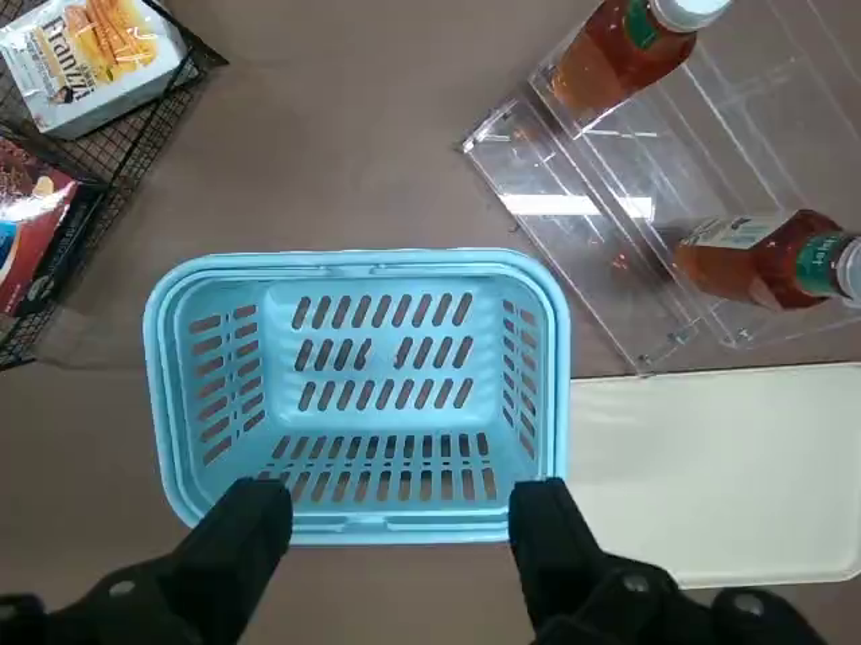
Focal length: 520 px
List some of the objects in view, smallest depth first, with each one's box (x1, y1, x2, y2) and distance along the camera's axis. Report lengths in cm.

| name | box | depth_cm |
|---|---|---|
| bottle with white cap | [550, 0, 732, 126] | 31.4 |
| bottle with white cap | [675, 210, 861, 310] | 33.8 |
| white snack package | [0, 0, 186, 138] | 48.3 |
| red box | [0, 138, 104, 316] | 49.2 |
| clear plastic tray | [463, 0, 861, 372] | 53.0 |
| black wire basket | [0, 0, 227, 371] | 53.9 |
| light blue plastic basket | [144, 249, 570, 544] | 58.5 |
| white plastic tray | [569, 363, 861, 587] | 59.7 |

